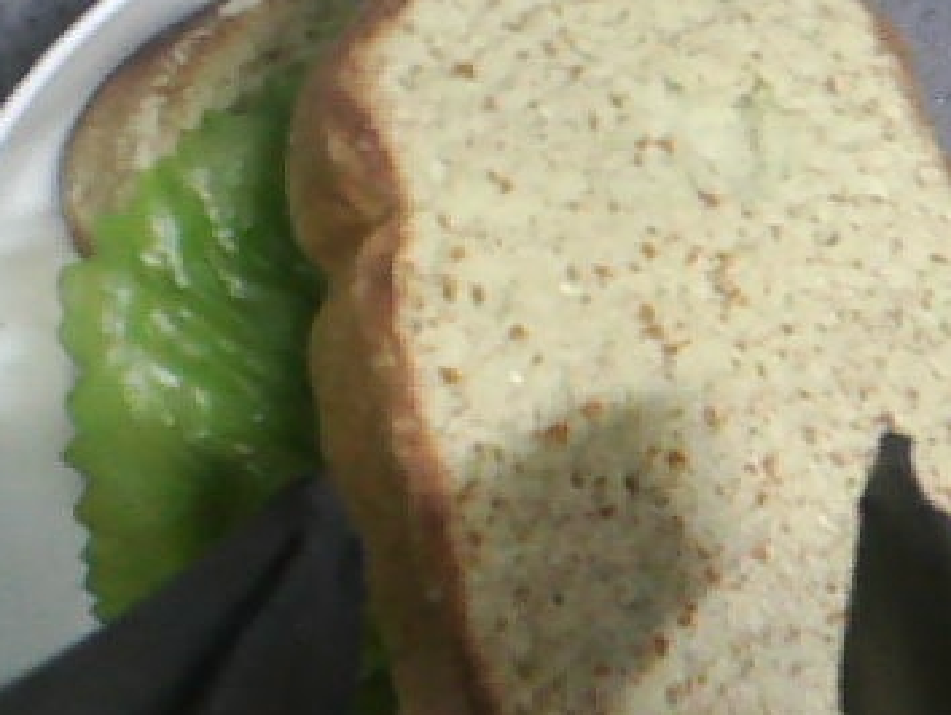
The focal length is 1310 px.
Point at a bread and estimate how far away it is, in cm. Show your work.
Position in the image: (218, 55)
Edge pixels: (166, 34), (227, 106)
Size in pixels = √((227 - 166)² + (106 - 34)²) = 94 px
Physical size ≈ 1.2 cm
Distance = focal length × physical size / size in pixels = 1310 × 1.2 / 94 = 16.7 cm
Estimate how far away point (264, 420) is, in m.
0.15
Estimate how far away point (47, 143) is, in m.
0.15
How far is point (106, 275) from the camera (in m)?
0.15
